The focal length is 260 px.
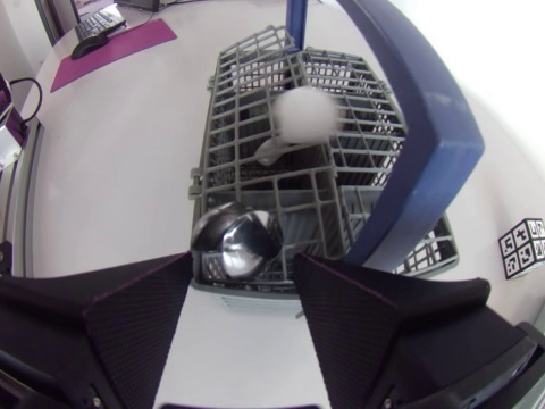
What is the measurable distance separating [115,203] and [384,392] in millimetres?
306

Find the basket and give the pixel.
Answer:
(234, 119)

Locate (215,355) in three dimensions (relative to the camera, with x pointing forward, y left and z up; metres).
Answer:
(0.192, 0.046, -0.131)

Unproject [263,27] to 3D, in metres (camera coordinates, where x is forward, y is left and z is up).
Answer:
(0.526, 0.010, 0.431)

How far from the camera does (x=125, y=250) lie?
9.25 inches

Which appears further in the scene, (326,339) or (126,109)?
(126,109)

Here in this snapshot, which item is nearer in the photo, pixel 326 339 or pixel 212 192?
pixel 326 339

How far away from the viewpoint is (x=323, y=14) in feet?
2.04

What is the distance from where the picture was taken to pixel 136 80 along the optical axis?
39.9 cm

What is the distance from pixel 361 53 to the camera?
1.570 ft

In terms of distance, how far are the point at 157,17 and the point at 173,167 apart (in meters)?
0.68

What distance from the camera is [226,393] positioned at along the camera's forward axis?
17.5 cm

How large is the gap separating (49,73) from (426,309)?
0.89 metres

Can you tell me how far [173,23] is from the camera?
564mm

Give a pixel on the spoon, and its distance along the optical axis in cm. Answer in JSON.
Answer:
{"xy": [234, 245], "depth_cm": 11.3}

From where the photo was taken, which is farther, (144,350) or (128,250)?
(128,250)

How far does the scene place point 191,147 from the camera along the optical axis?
0.31 meters

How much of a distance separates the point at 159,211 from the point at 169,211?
1.2 centimetres

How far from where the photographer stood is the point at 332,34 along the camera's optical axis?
1.729 feet
